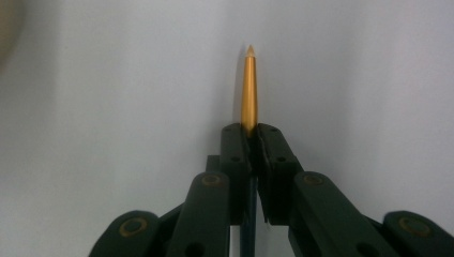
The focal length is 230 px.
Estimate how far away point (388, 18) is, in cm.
11.0
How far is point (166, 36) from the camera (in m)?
0.103
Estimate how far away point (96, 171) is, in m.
0.105
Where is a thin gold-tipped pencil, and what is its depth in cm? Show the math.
Position in the image: (248, 91)
Opposite edges: (249, 46), (249, 136)
Apparent size = 136 - 46 = 90 px
Real size ≈ 4.1 cm
Depth = focal length * real size / apparent size = 230 * 4.1 / 90 = 10.5 cm
